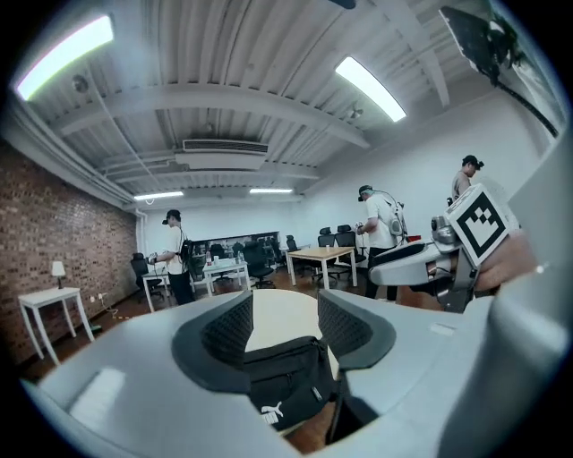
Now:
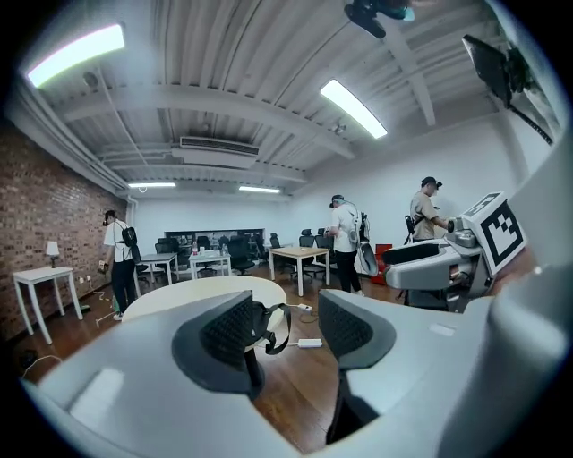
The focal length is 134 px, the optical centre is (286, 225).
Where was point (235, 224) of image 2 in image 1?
[249, 228]
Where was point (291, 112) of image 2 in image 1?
[300, 102]
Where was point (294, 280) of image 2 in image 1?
[317, 283]
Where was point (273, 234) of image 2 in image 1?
[289, 237]
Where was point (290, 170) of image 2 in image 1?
[301, 167]
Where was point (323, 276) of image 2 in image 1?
[349, 277]
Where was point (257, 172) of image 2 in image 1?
[267, 172]
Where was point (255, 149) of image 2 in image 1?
[264, 147]
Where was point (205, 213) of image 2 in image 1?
[217, 220]
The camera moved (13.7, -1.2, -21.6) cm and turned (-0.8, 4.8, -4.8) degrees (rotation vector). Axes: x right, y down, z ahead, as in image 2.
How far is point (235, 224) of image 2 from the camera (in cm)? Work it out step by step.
In image 1: (249, 228)
Lens distortion: small
Without the rotation = (249, 228) rotated by (0.8, -4.8, 4.8) degrees = (237, 223)
Parallax in x = 237 − 235 = 2 px, too small to triangulate
Depth by eye ≈ 471.8 cm
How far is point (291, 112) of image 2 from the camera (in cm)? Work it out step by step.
In image 1: (300, 102)
Lens distortion: too large to triangulate
Depth by eye ≈ 172.2 cm
